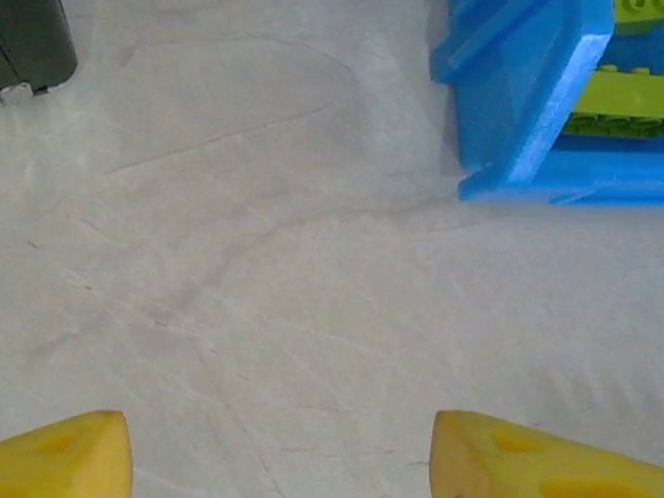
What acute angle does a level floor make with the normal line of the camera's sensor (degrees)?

74 degrees

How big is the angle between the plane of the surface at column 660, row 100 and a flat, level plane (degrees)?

2 degrees

